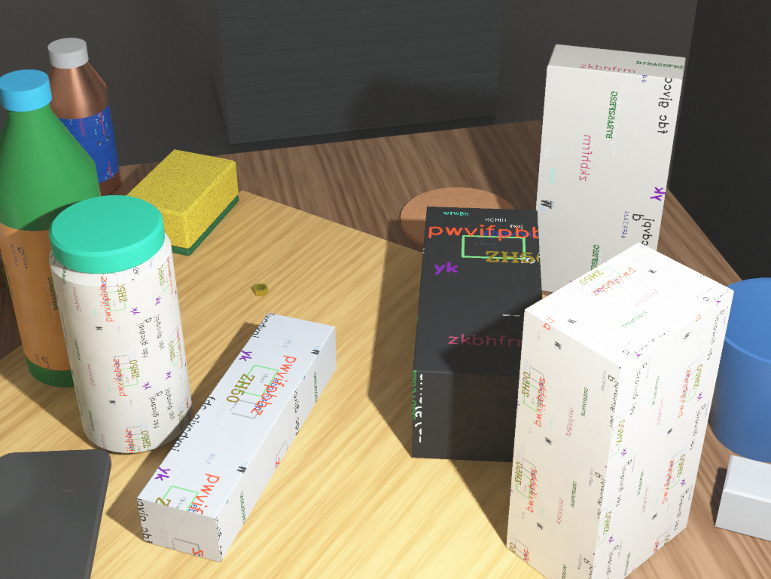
> Pick the nearer of the box at x=472, y=330 and point x=534, y=136.
1: the box at x=472, y=330
2: point x=534, y=136
1
> Pick the nearer of the bottle at x=84, y=108 and point x=403, y=130.
1: point x=403, y=130
2: the bottle at x=84, y=108
2
> Pick the nearer of the sponge at x=190, y=196 and point x=25, y=2.
1: point x=25, y=2
2: the sponge at x=190, y=196
2
> Pick the nearer of point x=77, y=19 and point x=616, y=93.
1: point x=616, y=93
2: point x=77, y=19
1
> what depth is point x=297, y=89 at
1: 2.4 meters
2: 4.9 meters
3: 10.1 meters
4: 1.1 meters
1
> Say the depth of point x=446, y=21.
1: 2.4 meters
2: 3.4 meters
3: 6.8 meters
4: 4.8 meters
1
